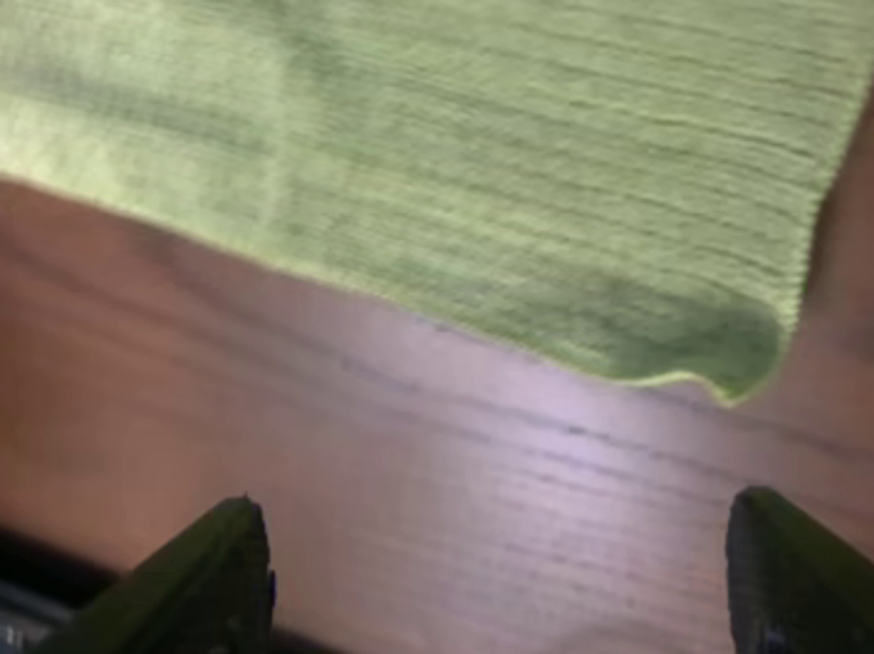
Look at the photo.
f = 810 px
- gripper-frame vertical shift to the cloth located at (x=454, y=55): up 3.0 cm
- lateral gap from the gripper to the cloth located at (x=454, y=55): left 0.9 cm
- approach-axis distance from the jaw tips to the cloth located at (x=454, y=55): 15.5 cm
